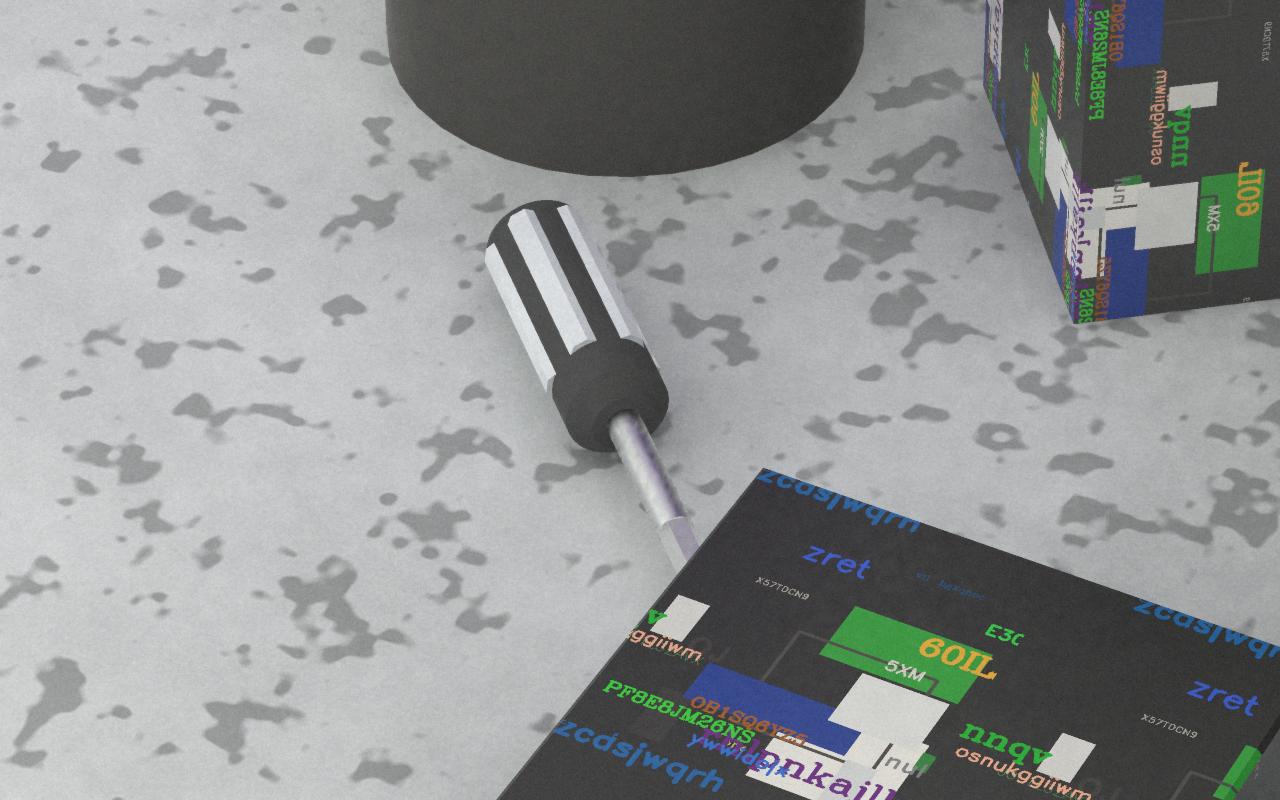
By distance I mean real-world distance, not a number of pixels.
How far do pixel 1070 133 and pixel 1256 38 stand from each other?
0.032 metres

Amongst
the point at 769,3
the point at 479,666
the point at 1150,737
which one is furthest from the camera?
the point at 769,3

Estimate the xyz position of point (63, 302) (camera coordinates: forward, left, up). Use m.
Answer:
(0.787, 0.086, 0.015)

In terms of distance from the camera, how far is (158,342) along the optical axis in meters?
0.779

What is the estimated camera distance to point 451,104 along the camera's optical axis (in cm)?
81.3

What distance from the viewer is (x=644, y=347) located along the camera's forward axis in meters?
0.757

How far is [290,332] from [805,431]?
7.9cm

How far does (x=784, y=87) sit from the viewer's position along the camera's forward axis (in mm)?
808

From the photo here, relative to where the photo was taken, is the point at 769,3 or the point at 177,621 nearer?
the point at 177,621

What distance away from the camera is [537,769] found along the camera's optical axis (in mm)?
668

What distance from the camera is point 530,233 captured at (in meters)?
0.771

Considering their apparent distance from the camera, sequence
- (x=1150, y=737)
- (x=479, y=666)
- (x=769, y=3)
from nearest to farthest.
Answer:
(x=1150, y=737), (x=479, y=666), (x=769, y=3)

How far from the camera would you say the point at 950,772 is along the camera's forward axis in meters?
0.667

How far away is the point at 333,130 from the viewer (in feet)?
2.684

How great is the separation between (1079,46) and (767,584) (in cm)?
10.4

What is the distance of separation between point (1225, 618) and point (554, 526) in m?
0.096

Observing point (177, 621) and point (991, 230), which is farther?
point (991, 230)

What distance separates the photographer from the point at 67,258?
0.795m

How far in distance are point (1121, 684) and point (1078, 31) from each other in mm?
114

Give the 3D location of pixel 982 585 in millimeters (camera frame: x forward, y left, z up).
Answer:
(694, -45, -24)

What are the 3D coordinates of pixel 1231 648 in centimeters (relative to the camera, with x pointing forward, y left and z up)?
(68.4, -7.7, -3.2)

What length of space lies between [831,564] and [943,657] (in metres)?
0.023
